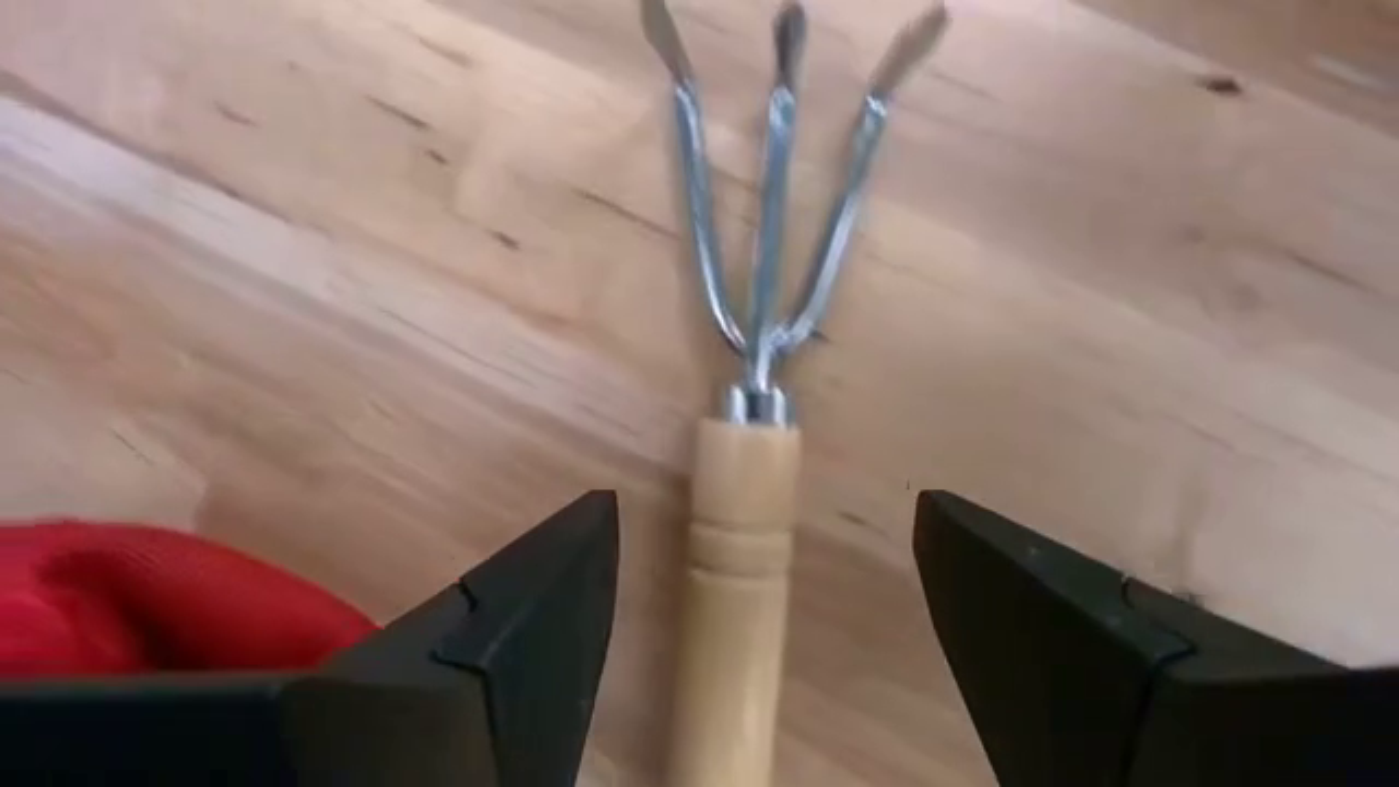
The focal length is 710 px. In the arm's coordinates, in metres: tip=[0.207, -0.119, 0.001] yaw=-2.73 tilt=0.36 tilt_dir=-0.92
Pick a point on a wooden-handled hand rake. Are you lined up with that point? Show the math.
Wooden-handled hand rake: at (750, 438)
Going straight down, the gripper lands at: (781, 505)
Gap right in the image ~ -0.006 m
Gap up in the image ~ 0.011 m
Image right, in the arm's axes = (cos(yaw), sin(yaw)) = (cos(-2.73), sin(-2.73)) = (-0.916, -0.400)
Image up, in the arm's axes = (-sin(yaw), cos(yaw)) = (0.400, -0.916)
Move = gap right * image right + gap up * image up = -0.006 * (-0.916, -0.400) + 0.011 * (0.400, -0.916) = (0.010, -0.008) m
Goal = tip + move = (0.207, -0.119) + (0.010, -0.008) = (0.217, -0.127) m
Length of the move = sqrt(0.010**2 + (-0.008)**2) = 0.013 m
Lined up (within 0.02 m)? 0.013 < 0.02, so yes
